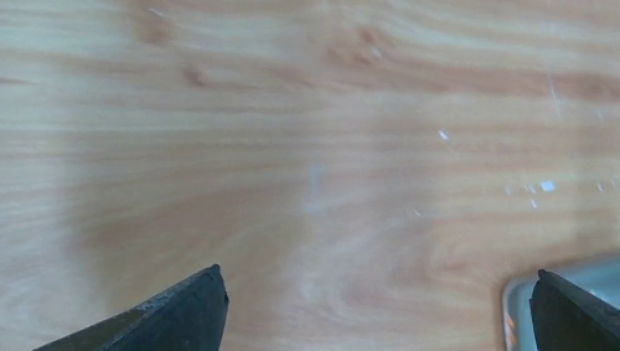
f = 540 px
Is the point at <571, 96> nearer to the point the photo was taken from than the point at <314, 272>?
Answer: no
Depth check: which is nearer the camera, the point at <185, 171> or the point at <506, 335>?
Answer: the point at <185, 171>
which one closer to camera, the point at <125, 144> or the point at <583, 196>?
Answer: the point at <125, 144>
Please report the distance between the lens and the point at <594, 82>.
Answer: 28.5 cm
